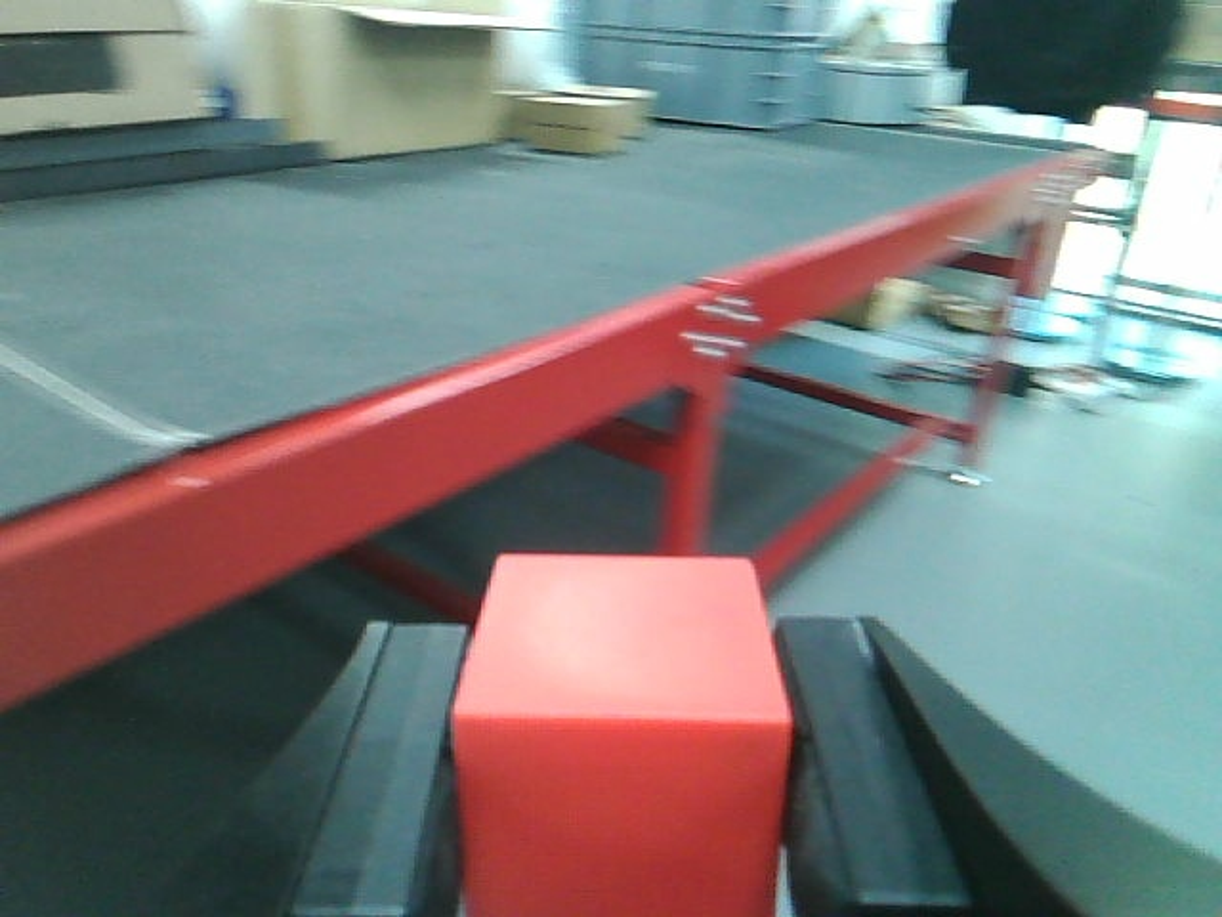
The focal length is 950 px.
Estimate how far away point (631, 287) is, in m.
1.064
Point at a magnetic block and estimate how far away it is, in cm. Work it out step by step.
Pixel: (621, 707)
Opposite edges: (455, 736), (789, 736)
Size in the image = 789 − 455 = 334 px
Physical size ≈ 3.3 cm
Depth = focal length × physical size ÷ size in the image = 950 × 3.3 ÷ 334 = 9.4 cm
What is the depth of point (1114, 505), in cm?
244.3
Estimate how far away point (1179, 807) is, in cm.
148.3
